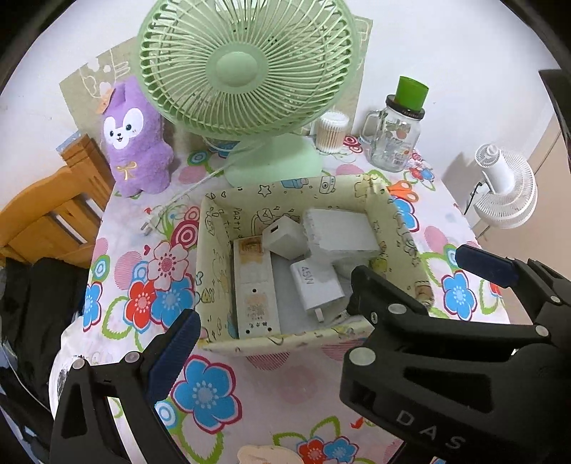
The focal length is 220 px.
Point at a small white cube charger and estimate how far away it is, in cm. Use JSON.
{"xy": [283, 235], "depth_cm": 23.5}
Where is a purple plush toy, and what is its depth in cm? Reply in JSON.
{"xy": [137, 139], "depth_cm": 25.7}
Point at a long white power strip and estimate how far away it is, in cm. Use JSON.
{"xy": [253, 289], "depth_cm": 23.3}
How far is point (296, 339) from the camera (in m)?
0.144
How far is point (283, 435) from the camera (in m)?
0.176
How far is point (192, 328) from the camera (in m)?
0.099
